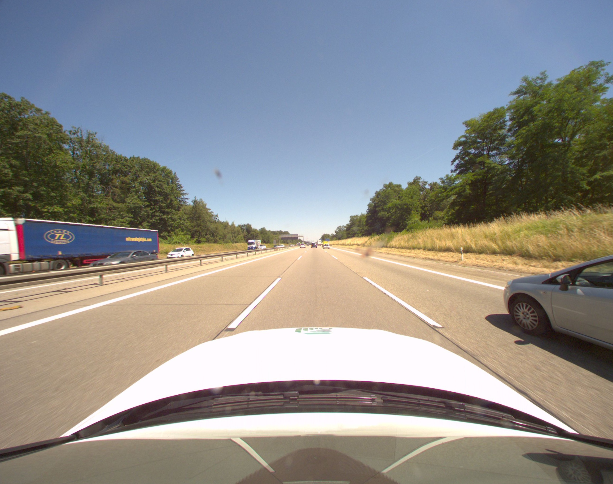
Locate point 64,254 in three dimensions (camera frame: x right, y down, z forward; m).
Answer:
(-19.52, 1.09, 18.21)

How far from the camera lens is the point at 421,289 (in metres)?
7.22

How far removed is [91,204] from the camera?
44.4 metres

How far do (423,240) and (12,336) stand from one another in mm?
29047

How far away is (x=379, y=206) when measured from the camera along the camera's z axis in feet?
258

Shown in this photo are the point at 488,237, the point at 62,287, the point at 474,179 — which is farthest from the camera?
the point at 474,179

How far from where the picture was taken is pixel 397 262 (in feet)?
56.5

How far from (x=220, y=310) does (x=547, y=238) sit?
16.2 meters

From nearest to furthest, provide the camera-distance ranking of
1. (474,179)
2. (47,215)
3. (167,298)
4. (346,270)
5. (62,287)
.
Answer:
(167,298), (62,287), (346,270), (474,179), (47,215)

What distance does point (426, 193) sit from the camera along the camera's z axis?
233 ft

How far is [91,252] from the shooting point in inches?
803

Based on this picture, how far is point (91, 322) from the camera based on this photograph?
452cm

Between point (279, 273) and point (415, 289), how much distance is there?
6.81 m

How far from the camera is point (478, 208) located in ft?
118

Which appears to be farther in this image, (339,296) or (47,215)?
(47,215)

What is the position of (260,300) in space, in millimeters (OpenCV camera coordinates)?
(-1348, 1577, 6178)

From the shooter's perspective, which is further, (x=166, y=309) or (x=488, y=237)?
(x=488, y=237)

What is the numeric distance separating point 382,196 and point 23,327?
81.9 m

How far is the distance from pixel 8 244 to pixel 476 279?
26.9 metres

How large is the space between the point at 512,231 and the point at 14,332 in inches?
857

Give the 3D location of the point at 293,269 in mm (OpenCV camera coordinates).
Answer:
(-1005, 1667, 13362)

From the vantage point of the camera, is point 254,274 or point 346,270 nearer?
point 254,274

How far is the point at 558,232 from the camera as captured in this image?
39.9ft
